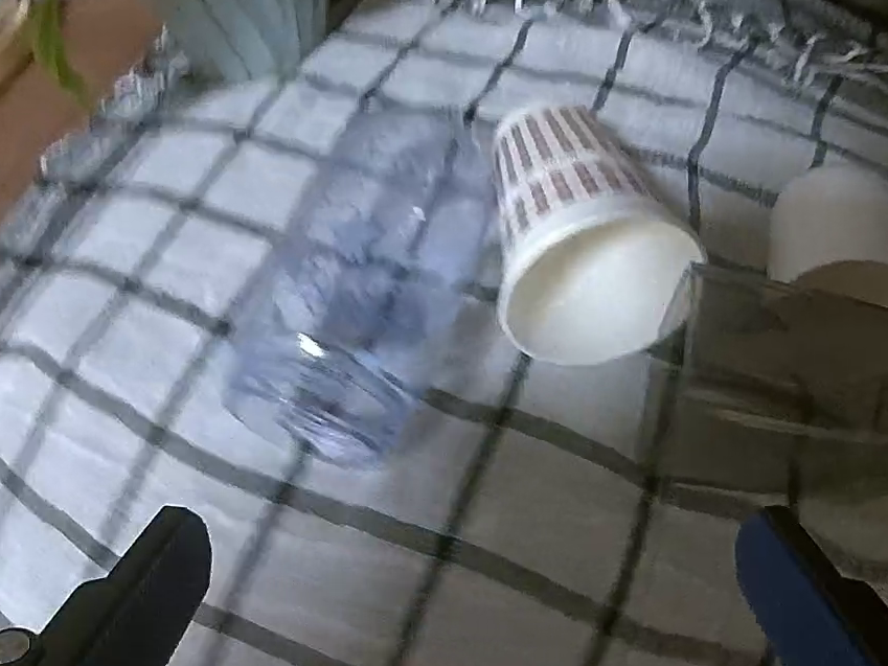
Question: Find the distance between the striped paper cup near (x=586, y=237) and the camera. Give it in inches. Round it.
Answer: 8

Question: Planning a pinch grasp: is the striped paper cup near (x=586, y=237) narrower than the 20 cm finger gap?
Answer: yes

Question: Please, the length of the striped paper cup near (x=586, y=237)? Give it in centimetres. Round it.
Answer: 10

